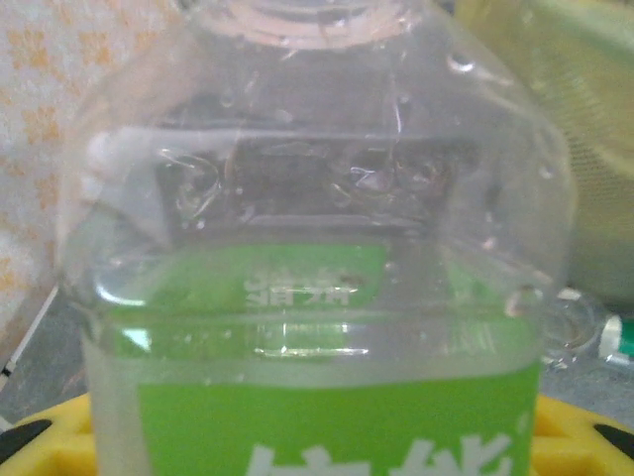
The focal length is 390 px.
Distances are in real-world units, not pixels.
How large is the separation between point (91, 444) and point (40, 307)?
67.5cm

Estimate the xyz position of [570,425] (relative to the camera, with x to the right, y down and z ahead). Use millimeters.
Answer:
(41, 31, 62)

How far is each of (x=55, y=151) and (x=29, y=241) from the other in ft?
0.450

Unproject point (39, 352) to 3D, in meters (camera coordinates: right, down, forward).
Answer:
(-0.367, 0.153, 0.499)

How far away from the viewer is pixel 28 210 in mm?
548

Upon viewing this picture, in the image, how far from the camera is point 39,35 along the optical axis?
511mm

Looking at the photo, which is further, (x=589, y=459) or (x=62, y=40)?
(x=62, y=40)

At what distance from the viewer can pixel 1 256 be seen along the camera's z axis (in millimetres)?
531

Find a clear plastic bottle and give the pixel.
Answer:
(317, 297)

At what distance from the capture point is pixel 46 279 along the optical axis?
1.942ft

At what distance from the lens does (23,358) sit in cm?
50.4

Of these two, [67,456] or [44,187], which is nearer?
[67,456]

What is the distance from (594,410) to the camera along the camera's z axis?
30.2 centimetres

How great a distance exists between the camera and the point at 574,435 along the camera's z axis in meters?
0.060

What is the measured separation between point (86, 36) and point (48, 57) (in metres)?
0.068

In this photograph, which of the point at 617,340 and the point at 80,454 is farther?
the point at 617,340

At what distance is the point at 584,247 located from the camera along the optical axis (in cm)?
25.1

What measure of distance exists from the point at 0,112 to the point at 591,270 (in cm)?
66.6
